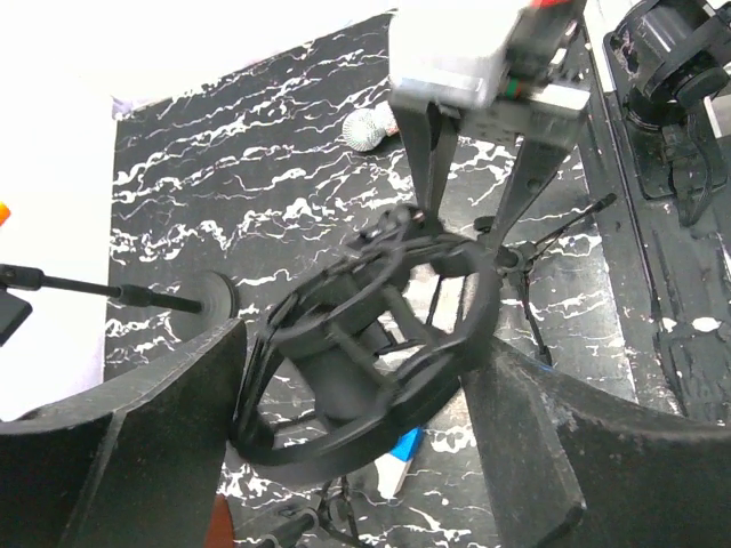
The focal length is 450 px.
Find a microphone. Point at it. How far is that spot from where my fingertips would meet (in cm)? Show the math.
Where the fingertips would meet: at (351, 332), depth ≈ 14.9 cm
Microphone: at (367, 126), depth ≈ 53.7 cm
Forward = object depth − fingertip depth = 53.7 − 14.9 = 38.8 cm
Right of the fingertips ≈ 1.4 cm
Down from the fingertips ≈ -20.0 cm
Straight-line distance = √(forward² + right² + down²) = √(38.8² + 1.4² + (-20.0)²) = 43.7 cm
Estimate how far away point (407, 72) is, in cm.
16.6
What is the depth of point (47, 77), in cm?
68.6
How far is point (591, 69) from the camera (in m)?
0.51
